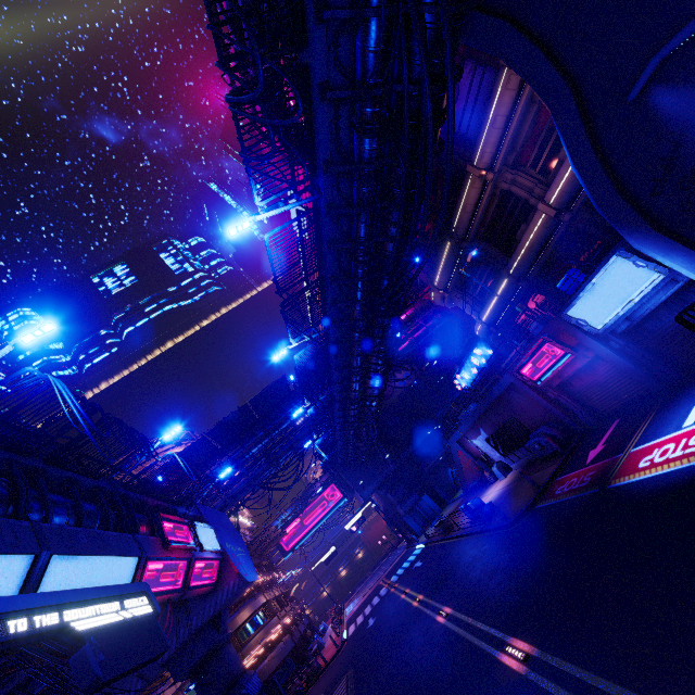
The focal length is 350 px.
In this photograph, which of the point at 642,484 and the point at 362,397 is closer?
the point at 642,484

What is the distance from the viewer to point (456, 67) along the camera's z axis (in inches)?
373

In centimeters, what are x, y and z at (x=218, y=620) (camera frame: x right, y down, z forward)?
(-780, 1655, 2106)

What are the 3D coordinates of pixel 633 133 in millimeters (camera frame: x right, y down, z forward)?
(7096, -5318, 8617)

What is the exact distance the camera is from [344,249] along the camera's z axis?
13.3 metres

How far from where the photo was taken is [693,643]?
5.27 meters

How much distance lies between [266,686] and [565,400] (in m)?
24.4

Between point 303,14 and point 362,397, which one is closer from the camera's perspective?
point 303,14

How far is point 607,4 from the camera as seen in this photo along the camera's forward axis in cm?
770

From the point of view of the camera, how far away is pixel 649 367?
45.6 ft

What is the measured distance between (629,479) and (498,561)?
656 centimetres

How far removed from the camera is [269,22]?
7348 millimetres

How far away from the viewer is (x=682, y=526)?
7.34 meters

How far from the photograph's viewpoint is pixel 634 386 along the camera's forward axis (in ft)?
50.4

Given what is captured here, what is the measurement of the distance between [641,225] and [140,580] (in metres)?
19.8

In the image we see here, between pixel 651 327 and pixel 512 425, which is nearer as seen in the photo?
pixel 651 327

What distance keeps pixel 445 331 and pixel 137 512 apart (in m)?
37.6

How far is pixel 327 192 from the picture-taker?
37.1 feet

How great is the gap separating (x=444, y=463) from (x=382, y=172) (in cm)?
4036

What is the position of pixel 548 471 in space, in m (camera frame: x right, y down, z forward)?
(10.21, 6.30, 17.61)

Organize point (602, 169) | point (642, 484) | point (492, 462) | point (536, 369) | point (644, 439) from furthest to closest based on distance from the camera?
1. point (492, 462)
2. point (536, 369)
3. point (644, 439)
4. point (642, 484)
5. point (602, 169)

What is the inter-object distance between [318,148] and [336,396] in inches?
704

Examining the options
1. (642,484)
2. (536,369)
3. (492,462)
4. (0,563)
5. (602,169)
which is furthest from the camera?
(492,462)
